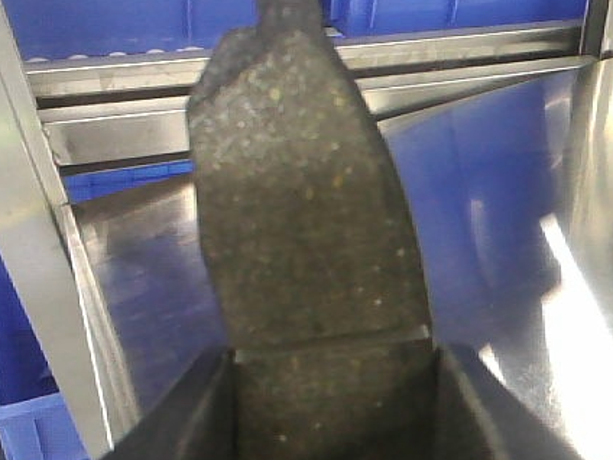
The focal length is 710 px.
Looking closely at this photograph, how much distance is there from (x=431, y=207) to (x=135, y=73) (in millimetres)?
275

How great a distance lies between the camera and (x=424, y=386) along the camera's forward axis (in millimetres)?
114

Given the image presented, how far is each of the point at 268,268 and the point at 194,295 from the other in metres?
0.389

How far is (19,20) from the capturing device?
0.639 meters

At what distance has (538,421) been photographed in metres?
0.092

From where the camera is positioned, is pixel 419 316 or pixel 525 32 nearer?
pixel 419 316

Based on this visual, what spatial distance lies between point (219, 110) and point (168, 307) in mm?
390

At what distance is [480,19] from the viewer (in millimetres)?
768

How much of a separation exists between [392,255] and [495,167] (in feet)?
1.668

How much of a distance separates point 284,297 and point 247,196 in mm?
17

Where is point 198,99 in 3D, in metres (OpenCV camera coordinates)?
(-0.017, -0.020, 0.111)

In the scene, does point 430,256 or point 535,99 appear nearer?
point 430,256

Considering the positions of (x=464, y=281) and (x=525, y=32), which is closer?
(x=464, y=281)

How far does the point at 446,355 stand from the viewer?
0.113 meters

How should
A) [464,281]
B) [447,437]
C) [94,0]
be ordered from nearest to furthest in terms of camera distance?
[447,437]
[464,281]
[94,0]

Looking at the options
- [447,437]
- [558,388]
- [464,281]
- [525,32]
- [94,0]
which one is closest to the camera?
[447,437]

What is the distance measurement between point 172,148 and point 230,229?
0.522 metres

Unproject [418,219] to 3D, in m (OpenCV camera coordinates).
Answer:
(0.086, -0.008, 0.542)

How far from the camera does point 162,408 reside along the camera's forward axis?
98 mm

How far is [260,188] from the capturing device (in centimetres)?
10.8

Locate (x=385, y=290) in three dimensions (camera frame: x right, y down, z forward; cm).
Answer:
(1.2, 0.9, 11.2)

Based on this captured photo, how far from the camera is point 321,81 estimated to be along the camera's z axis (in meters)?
0.108

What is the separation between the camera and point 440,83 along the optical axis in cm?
69.2
